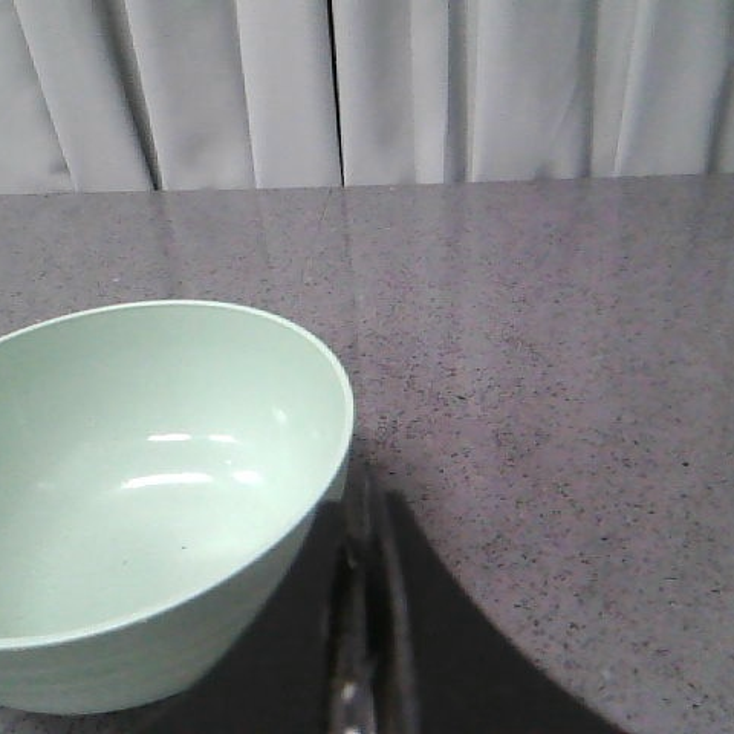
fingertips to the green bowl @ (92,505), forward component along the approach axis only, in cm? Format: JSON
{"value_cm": 22.7}
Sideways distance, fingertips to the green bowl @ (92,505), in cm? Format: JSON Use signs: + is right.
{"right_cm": -13.2}
